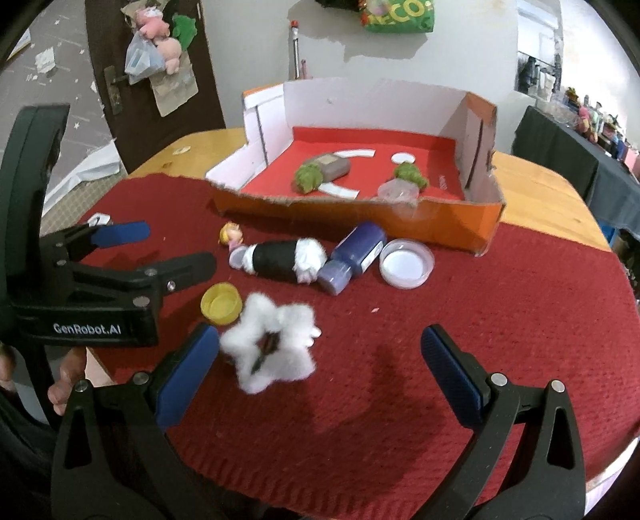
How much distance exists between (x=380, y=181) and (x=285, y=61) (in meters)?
1.266

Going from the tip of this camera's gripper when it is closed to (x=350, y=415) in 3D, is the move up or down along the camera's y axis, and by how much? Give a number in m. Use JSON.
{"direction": "down", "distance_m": 0.052}

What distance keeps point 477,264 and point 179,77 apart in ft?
4.990

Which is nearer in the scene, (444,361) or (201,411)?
(444,361)

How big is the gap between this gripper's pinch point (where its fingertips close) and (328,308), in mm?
38

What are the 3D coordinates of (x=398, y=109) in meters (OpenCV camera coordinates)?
(0.112, -0.206, 0.293)

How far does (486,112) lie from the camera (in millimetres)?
169

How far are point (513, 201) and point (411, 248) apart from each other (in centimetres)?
19.6

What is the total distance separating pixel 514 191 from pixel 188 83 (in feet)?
5.118

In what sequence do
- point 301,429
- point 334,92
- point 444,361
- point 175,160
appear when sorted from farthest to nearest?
point 175,160
point 334,92
point 301,429
point 444,361

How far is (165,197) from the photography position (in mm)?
311

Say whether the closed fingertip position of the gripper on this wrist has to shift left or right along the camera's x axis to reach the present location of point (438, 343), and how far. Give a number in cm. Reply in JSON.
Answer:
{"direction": "right", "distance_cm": 4.9}

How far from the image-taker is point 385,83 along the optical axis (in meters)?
0.273

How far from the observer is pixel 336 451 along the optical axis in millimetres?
101

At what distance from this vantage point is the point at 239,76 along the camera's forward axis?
1.166 meters

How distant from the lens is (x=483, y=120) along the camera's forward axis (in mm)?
183

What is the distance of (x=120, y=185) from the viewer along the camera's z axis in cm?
40.7

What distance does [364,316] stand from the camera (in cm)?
15.9

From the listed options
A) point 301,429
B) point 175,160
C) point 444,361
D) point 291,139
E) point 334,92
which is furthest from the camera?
point 175,160

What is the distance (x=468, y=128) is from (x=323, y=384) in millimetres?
335

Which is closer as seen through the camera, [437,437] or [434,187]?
[437,437]

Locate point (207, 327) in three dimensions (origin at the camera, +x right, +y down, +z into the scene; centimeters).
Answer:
(-4.8, 3.1, 9.7)

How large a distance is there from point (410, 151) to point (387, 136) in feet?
0.133

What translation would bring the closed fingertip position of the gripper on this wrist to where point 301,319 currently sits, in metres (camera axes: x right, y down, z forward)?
(-0.011, 0.001, 0.011)

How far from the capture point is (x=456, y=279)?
6.67 inches

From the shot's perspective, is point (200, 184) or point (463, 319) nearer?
point (463, 319)

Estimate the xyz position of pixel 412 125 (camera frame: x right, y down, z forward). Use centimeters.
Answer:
(13.4, -18.5, 30.1)
